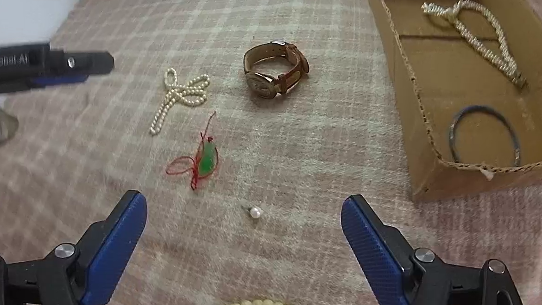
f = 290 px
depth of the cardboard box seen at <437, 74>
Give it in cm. Looks like 21.5 centimeters.
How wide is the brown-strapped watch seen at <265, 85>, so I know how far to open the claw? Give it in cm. I'd say 5.9 centimeters.
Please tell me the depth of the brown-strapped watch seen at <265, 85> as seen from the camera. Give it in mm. Somewhere near 252 millimeters.
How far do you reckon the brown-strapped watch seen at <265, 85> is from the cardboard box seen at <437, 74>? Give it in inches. About 6.5 inches.
